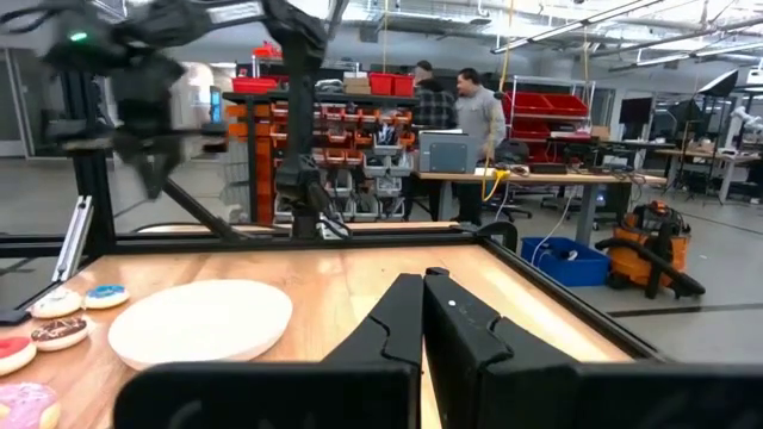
> To point the jaws dead-on at the pink donut seen at (28,398), how much should they move horizontally and vertically in the gripper frame?
The offset is 29.4 cm left and 18.7 cm down.
> How much more must the gripper move forward for its fingers to be level with the pink donut seen at (28,398)?
About 13.9 cm along the axis.
